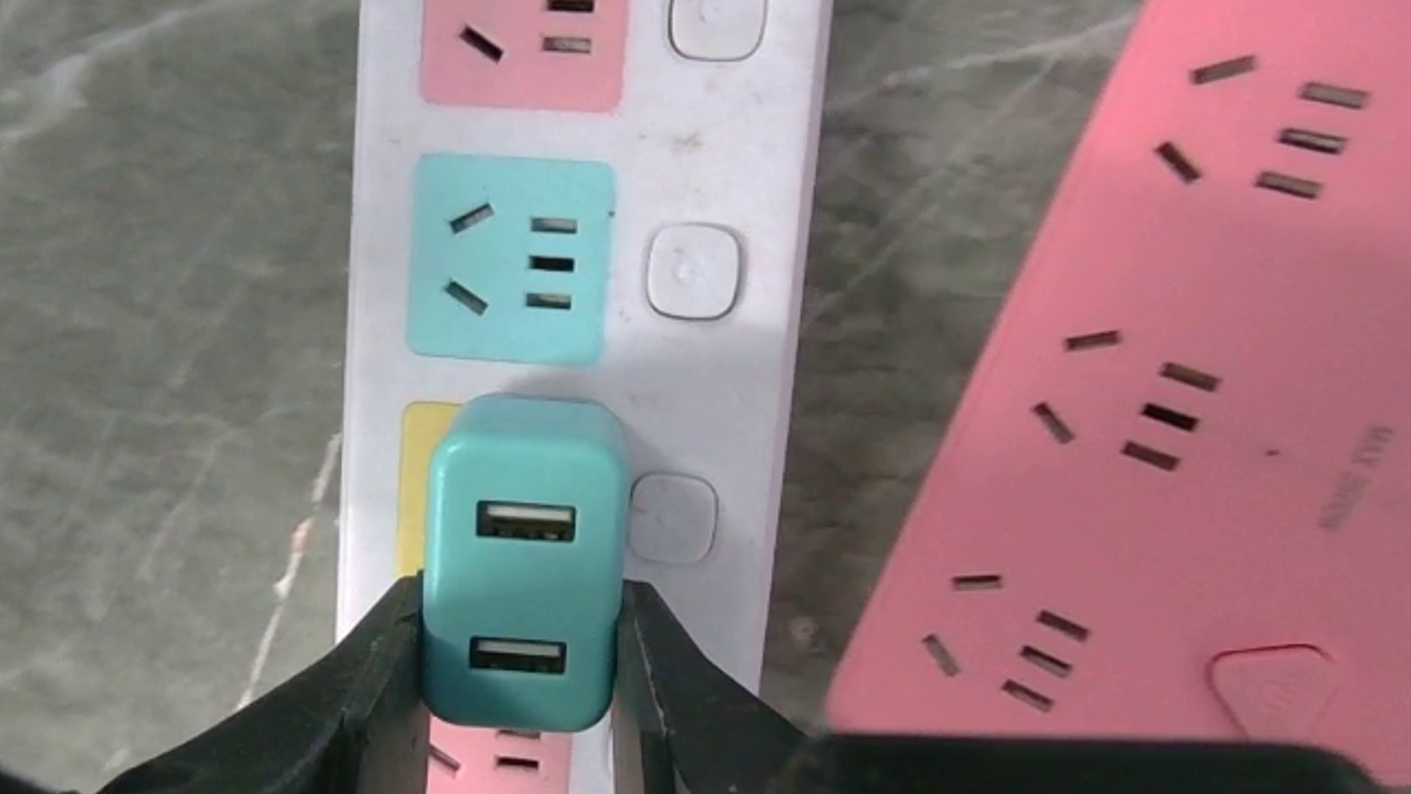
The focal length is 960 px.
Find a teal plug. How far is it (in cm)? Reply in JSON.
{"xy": [523, 534], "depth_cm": 13.0}
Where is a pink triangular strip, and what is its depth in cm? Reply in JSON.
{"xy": [1162, 398], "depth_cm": 14.2}
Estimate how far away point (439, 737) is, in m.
0.172
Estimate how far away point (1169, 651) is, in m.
0.142
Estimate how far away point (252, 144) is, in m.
0.231
